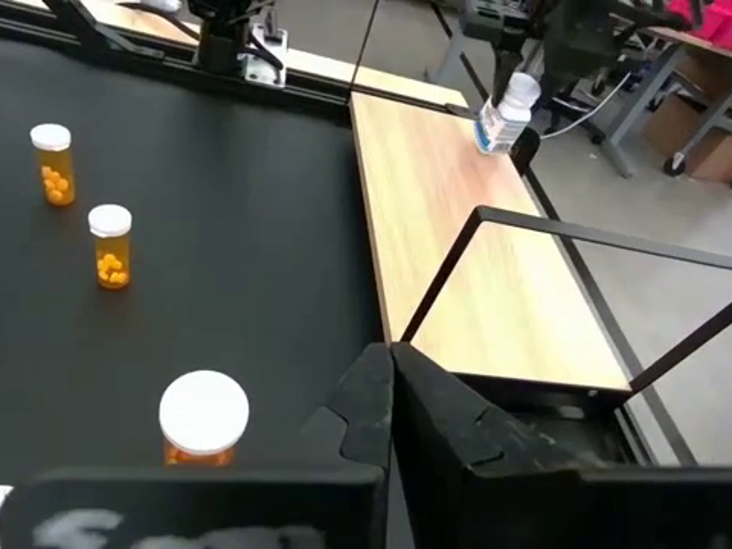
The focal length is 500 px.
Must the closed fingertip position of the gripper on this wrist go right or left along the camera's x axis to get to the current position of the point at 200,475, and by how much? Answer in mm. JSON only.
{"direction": "left", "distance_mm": 16}

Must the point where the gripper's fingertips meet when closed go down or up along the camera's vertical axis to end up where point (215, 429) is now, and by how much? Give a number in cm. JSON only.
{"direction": "down", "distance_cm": 5.9}

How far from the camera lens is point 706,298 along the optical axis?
7.558ft

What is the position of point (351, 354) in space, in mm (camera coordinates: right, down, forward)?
(-12, 63, 387)

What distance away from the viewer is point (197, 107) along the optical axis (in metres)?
0.56

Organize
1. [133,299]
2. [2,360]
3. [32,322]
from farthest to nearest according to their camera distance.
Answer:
[133,299] → [32,322] → [2,360]

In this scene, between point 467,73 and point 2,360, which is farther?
point 467,73

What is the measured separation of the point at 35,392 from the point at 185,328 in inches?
3.97

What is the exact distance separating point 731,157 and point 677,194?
20.21 inches

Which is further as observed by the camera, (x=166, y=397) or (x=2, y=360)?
(x=2, y=360)

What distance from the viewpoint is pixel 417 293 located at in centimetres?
39.1

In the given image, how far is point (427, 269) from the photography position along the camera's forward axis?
1.364ft

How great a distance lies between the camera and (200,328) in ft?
1.17

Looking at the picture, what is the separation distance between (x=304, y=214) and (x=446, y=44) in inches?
139.94

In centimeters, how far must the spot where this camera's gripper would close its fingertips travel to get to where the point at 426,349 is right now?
24.8

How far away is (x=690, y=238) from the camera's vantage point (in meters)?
2.65

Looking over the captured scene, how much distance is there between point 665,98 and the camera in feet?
11.14

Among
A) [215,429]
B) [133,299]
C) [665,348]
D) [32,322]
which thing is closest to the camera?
[215,429]

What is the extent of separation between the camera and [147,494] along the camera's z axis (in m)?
0.03

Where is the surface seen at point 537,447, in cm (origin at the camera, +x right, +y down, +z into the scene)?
(2.1, 2.2, 6.2)

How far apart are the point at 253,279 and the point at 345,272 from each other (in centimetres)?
8.6

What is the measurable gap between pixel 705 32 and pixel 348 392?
301.2 cm

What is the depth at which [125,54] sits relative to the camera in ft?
1.81

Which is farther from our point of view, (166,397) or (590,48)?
(590,48)

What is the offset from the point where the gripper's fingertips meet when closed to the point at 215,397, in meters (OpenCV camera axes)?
(-0.083, 0.046, 0.145)

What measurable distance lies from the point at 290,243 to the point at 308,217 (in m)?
0.04

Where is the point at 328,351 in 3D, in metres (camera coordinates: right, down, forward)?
(-0.030, 0.060, 0.382)
